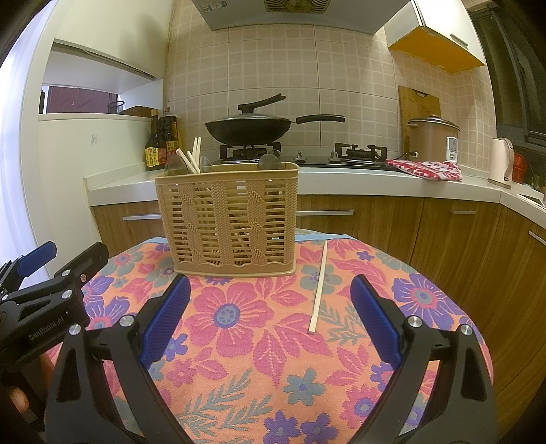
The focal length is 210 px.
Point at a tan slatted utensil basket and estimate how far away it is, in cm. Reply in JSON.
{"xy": [230, 221], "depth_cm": 25.4}
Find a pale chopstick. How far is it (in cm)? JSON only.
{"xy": [325, 248], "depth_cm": 34.2}
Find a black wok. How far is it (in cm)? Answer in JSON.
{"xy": [247, 128], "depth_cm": 60.3}
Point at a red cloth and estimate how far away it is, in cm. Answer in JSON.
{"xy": [427, 170], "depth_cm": 43.7}
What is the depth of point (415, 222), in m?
0.491
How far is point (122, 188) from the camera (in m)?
0.455
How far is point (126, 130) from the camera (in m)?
0.630
